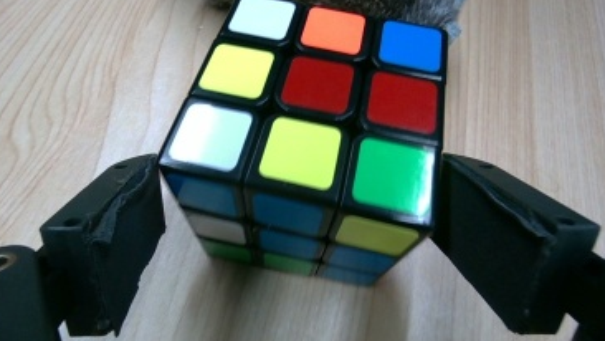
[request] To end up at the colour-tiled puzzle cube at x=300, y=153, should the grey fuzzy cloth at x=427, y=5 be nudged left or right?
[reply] Left.
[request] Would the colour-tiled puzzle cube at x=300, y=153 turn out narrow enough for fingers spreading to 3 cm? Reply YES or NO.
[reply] NO.
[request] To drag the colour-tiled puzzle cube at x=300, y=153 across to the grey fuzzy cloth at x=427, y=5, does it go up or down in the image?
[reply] Up.
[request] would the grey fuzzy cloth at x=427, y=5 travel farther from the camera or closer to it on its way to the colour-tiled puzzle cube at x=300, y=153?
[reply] Closer.
